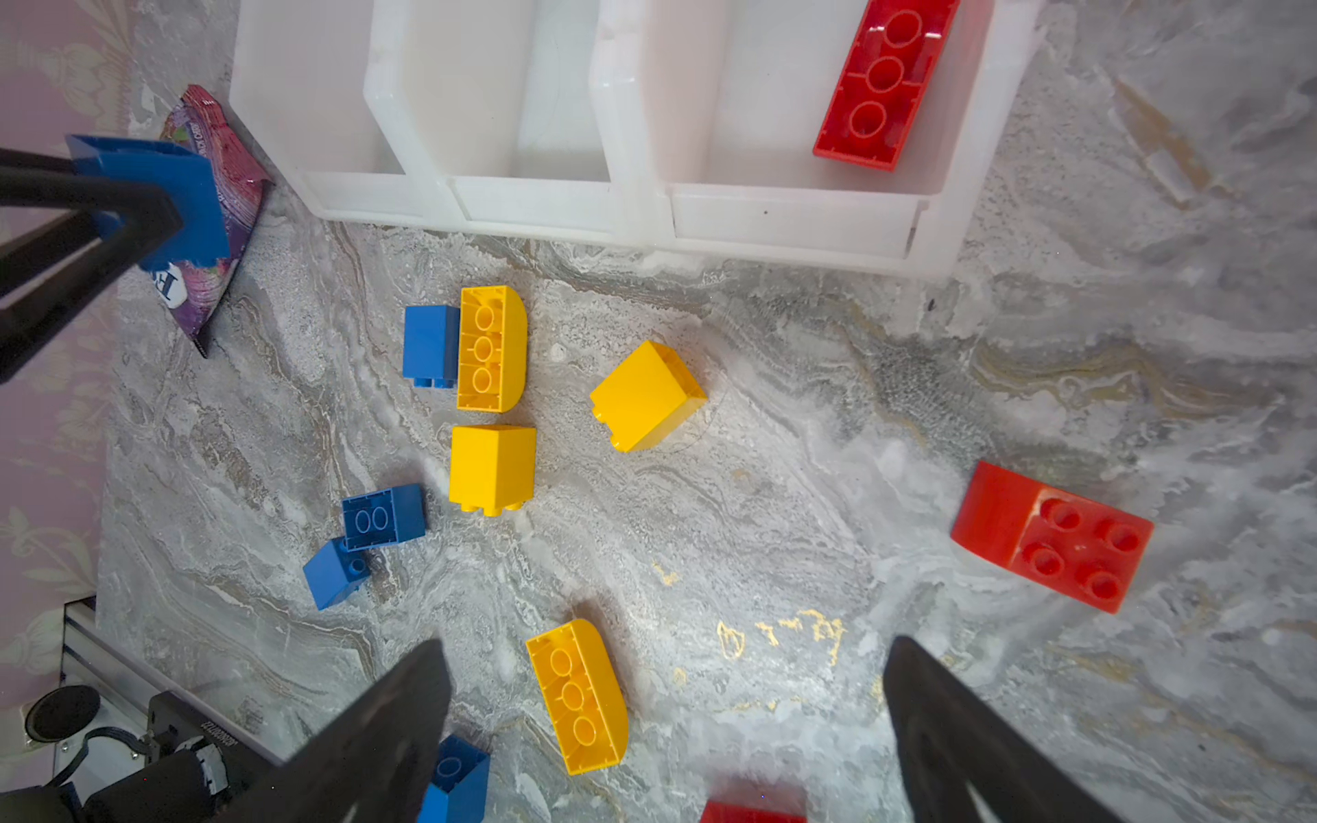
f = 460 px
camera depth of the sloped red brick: 163 mm
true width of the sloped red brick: 31 mm
